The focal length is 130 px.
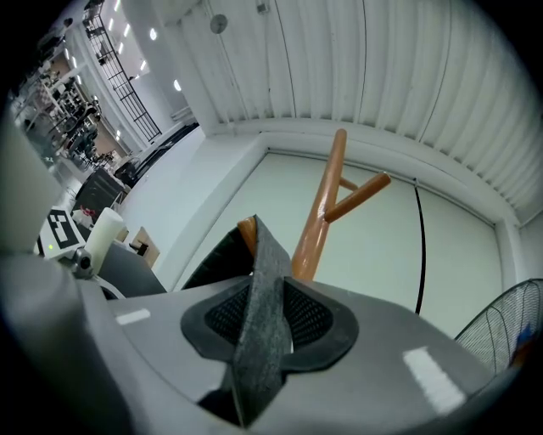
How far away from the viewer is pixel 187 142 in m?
2.18

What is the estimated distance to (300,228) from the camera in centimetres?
92.5

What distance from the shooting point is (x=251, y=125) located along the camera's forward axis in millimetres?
1492

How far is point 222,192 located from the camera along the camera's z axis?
1.16 meters

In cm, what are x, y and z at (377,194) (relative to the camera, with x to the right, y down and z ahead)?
(92.0, -15.8, 92.7)

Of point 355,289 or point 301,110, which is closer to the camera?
point 355,289

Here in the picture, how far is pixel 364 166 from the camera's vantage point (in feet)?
3.58

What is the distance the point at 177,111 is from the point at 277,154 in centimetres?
742.8

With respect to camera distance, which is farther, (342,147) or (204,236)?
(204,236)

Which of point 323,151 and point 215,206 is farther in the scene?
point 323,151

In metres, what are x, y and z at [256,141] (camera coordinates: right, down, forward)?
(-0.187, -0.842, 1.383)

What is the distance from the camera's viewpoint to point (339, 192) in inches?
40.30

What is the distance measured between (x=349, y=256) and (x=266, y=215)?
683mm

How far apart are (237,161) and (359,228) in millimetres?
1238

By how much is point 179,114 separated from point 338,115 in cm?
761.7

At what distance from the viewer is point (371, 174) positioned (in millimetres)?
1050

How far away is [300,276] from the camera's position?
0.14 meters

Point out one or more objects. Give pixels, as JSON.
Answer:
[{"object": "flat shoulder strap", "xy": [259, 310]}]
